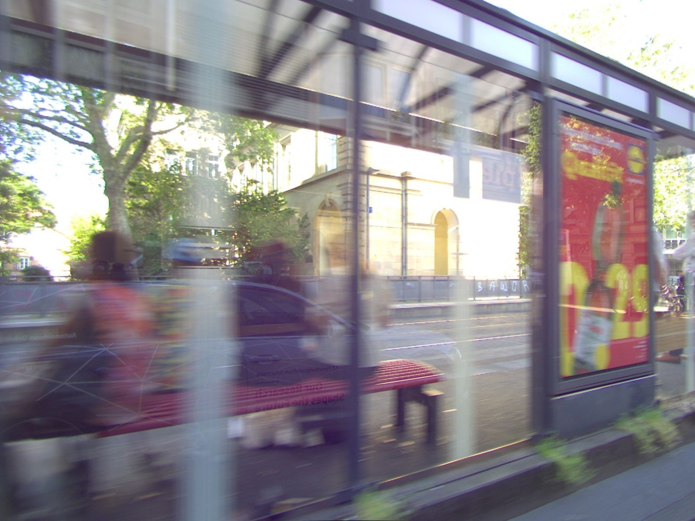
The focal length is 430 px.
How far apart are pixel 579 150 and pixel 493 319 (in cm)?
961

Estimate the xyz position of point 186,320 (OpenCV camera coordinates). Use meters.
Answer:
(-3.62, 1.30, 9.72)

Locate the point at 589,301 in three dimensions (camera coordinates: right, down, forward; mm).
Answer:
(1691, 273, 2950)

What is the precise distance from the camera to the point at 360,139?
210cm

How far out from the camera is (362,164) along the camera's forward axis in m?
2.09

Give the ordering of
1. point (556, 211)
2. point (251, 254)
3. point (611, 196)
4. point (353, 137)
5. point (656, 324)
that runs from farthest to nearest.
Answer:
point (656, 324)
point (611, 196)
point (556, 211)
point (251, 254)
point (353, 137)

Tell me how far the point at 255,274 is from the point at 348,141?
2.67 ft

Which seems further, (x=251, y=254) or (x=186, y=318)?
(x=186, y=318)

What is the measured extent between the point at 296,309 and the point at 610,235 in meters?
2.40

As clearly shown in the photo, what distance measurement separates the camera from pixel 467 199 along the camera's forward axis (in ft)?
7.93

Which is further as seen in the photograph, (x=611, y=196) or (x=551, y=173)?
(x=611, y=196)

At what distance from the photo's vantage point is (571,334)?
2.85 metres

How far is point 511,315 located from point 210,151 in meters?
12.5

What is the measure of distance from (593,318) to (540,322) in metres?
0.58

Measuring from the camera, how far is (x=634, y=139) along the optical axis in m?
3.29

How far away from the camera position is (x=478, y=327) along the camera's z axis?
1009 cm

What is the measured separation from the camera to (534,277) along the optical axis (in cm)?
271

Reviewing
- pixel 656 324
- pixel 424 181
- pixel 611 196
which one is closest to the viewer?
pixel 611 196

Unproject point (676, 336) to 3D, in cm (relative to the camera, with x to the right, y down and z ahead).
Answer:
(308, 68, 394)

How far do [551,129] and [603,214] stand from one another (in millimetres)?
818

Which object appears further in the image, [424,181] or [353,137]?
[424,181]

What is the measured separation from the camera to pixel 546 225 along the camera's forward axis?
2703 millimetres

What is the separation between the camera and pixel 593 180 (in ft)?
9.88
